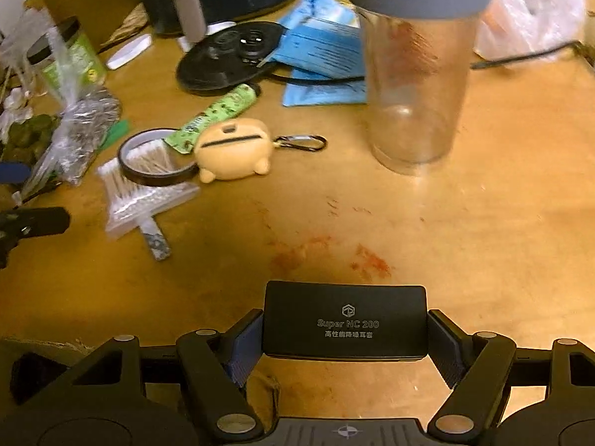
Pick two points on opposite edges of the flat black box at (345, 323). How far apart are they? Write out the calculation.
True span ≈ 2.6 cm
Opposite edges: (344, 361), (347, 284)
Span in pixels = √((347 − 344)² + (361 − 284)²) = 77 px
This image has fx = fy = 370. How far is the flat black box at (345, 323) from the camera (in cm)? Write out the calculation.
Depth = focal length × true span / span in pixels = 370 × 2.6 / 77 = 12.5 cm
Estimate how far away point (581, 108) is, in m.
0.332
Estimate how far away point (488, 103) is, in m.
0.339
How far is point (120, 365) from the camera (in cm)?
7.3
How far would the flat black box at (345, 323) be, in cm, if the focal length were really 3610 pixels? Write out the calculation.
Depth = focal length × true span / span in pixels = 3610 × 2.6 / 77 = 121.9 cm
